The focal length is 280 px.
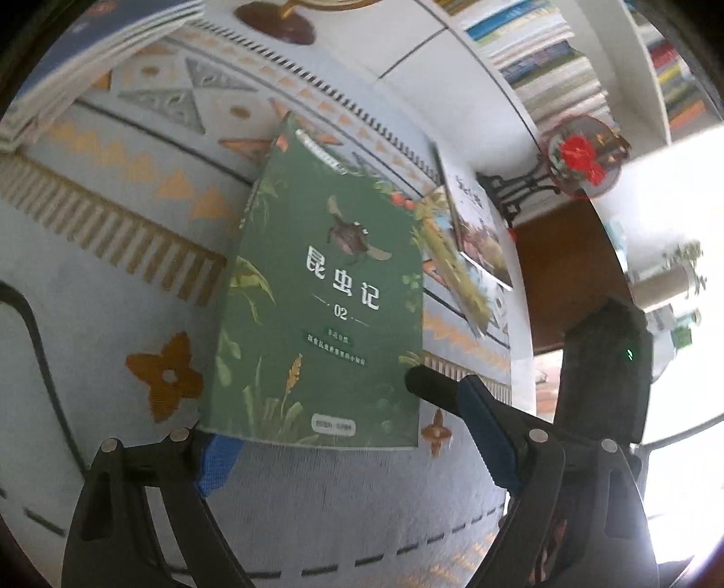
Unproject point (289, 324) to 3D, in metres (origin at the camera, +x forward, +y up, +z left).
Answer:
(0.137, -0.012, 0.035)

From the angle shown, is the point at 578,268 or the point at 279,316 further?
the point at 578,268

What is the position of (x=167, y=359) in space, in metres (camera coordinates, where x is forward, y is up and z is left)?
(0.102, -0.026, 0.086)

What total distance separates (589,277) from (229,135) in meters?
0.648

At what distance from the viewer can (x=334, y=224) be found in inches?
7.38

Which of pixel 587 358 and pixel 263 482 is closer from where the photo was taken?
pixel 263 482

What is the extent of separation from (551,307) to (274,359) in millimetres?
590

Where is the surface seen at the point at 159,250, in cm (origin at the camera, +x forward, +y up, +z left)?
(11.1, 2.5, 9.9)

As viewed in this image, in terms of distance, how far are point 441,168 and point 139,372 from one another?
1.417ft

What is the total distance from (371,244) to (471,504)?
0.899 ft

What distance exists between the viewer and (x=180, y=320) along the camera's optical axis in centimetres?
11.1

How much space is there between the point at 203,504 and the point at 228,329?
0.249 ft

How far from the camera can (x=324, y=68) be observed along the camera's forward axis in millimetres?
269

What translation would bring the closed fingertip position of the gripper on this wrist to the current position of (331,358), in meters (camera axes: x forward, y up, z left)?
(0.020, 0.004, 0.015)

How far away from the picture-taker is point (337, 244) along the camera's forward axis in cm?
18.3

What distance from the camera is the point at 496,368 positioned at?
0.313 m

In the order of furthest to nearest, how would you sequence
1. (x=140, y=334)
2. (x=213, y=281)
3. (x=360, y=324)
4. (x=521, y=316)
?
(x=521, y=316) > (x=360, y=324) > (x=213, y=281) > (x=140, y=334)

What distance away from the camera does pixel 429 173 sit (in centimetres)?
34.8

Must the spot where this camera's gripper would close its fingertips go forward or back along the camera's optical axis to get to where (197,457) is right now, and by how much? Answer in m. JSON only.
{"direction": "back", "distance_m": 0.070}

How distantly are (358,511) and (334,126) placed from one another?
321 mm

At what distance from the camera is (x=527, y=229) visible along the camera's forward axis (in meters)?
0.624

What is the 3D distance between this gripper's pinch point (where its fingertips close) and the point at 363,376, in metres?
0.037

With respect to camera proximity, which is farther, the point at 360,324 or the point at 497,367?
the point at 497,367

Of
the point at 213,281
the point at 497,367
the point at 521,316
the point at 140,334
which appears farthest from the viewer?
the point at 521,316

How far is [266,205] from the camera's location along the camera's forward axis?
0.148 m

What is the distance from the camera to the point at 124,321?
92mm

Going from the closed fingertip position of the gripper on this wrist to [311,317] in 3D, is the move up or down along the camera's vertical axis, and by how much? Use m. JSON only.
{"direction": "up", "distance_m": 0.026}
